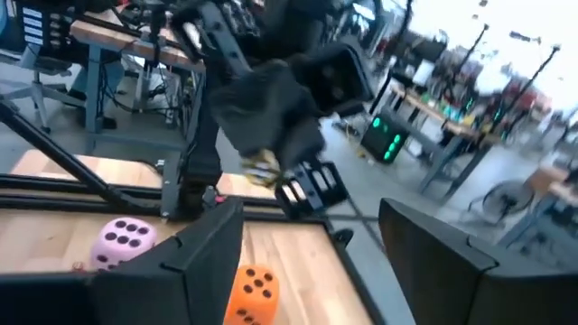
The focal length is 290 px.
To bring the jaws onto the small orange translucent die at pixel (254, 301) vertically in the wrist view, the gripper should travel 318 millimeters down.
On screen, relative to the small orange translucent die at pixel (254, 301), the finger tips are higher.
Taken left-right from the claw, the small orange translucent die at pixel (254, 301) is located 65 millimeters left.
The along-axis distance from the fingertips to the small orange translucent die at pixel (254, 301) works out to 263 millimeters.
